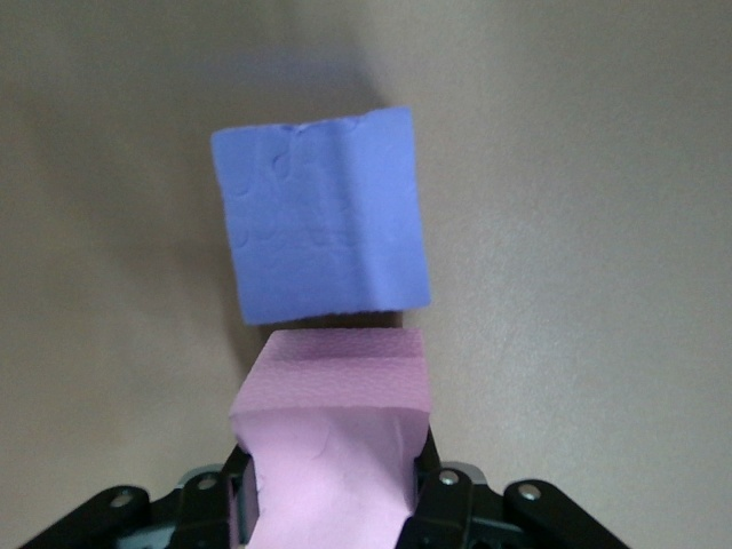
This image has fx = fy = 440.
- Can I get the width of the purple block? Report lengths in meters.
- Roughly 0.055m.
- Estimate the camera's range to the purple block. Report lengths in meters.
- Roughly 0.127m.
